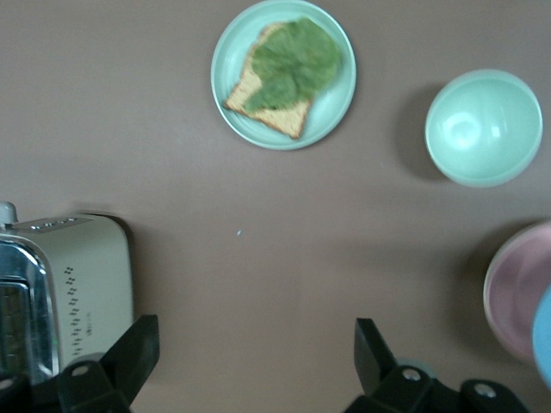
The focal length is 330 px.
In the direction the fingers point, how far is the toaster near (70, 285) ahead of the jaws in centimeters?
Close to 23.3 centimetres.
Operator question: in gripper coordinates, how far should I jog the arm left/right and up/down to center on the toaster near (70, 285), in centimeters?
Shift 24.2 centimetres to the left and 4.9 centimetres down.
